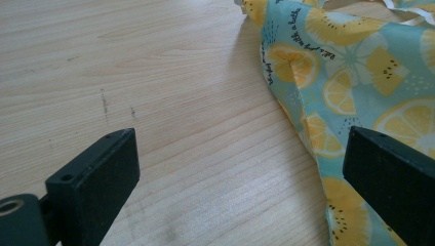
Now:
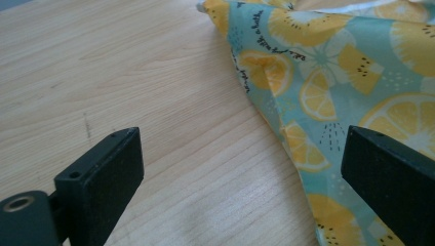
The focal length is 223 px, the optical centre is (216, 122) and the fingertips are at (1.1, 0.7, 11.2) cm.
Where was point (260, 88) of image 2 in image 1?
[284, 81]
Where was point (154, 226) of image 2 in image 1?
[169, 204]
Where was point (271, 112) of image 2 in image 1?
[293, 103]
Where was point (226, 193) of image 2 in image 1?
[242, 179]
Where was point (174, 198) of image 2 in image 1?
[191, 179]
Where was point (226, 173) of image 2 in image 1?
[242, 162]
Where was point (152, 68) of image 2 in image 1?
[172, 55]
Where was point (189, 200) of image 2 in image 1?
[205, 183]
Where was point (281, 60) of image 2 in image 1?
[309, 57]
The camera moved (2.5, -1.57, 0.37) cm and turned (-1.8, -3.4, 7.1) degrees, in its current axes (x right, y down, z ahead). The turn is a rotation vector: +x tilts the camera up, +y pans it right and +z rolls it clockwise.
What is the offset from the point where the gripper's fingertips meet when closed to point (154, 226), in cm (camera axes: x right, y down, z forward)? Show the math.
Match in image 1: (169, 204)
Lens distortion: small
With the camera's turn undone = (169, 204) rotated by (1.8, 3.4, -7.1) degrees = (193, 200)
Parallax in x = 193 - 154 = 39 px
Pixels from centre = 193 - 216 = -23 px
Depth = (focal length * move right - pixels from centre * move ahead) / parallax = (223 * 2.5 - (-23) * 0.37) / 39 = (557.5 - (-8.51)) / 39 = 566.01 / 39 = 14.5 cm
Right of the camera = (x - centre x) * depth / focal length = (154 - 216) * 14.5 / 223 = -4.0 cm
Down from the camera = (y - centre y) * depth / focal length = (226 - 122) * 14.5 / 223 = 6.8 cm
Offset = (right, down, depth) - fingertips = (-4.0, 6.8, 14.5) - (1.1, 0.7, 11.2) = (-5.1, 6.1, 3.3) cm
Would closing now pinch that exact spot? no
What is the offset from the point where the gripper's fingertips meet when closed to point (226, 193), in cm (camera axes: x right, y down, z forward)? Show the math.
Match in image 1: (242, 179)
Lens distortion: small
With the camera's turn undone = (242, 179) rotated by (1.8, 3.4, -7.1) degrees = (262, 168)
Parallax in x = 262 - 226 = 36 px
Pixels from centre = 262 - 216 = 46 px
Depth = (focal length * move right - pixels from centre * move ahead) / parallax = (223 * 2.5 - 46 * 0.37) / 36 = (557.5 - 17.02) / 36 = 540.48 / 36 = 15.0 cm
Right of the camera = (x - centre x) * depth / focal length = (226 - 216) * 15.0 / 223 = 0.7 cm
Down from the camera = (y - centre y) * depth / focal length = (193 - 122) * 15.0 / 223 = 4.8 cm
Offset = (right, down, depth) - fingertips = (0.7, 4.8, 15.0) - (1.1, 0.7, 11.2) = (-0.4, 4.1, 3.8) cm
Would closing now pinch that exact spot? no
